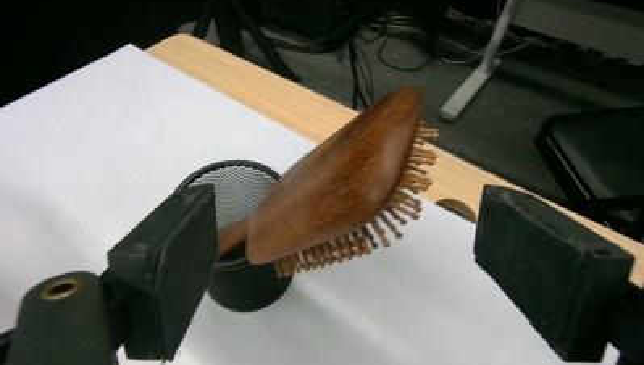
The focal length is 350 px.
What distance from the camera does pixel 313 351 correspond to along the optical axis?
28.0 cm

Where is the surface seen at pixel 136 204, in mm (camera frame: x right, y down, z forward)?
(-195, 23, 365)

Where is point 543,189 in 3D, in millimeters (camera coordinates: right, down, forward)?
(750, 25, 1197)

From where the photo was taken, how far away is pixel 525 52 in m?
1.695

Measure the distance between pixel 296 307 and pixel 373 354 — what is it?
0.240 feet

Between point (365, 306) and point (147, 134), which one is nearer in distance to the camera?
point (365, 306)

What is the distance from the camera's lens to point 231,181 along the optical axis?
279 millimetres

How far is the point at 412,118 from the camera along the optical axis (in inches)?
5.79

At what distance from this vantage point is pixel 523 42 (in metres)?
1.702

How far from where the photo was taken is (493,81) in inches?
61.30

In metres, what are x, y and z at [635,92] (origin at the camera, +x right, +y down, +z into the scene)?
(1.340, -0.383, 1.515)

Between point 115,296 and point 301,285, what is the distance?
262 mm

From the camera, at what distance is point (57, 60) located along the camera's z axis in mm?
1174

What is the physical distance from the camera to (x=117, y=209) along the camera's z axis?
1.183 feet

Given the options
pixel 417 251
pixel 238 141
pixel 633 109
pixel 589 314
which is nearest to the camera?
pixel 589 314

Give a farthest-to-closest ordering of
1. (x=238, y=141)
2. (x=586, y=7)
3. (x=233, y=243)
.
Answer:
(x=586, y=7) → (x=238, y=141) → (x=233, y=243)

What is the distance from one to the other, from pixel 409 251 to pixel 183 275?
0.946 ft

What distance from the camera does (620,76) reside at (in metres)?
1.582

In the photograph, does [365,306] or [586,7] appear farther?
[586,7]

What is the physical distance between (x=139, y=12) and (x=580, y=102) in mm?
1825

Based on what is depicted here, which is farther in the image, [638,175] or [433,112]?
[433,112]

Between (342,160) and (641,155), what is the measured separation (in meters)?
0.849

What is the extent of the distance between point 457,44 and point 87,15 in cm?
158.2
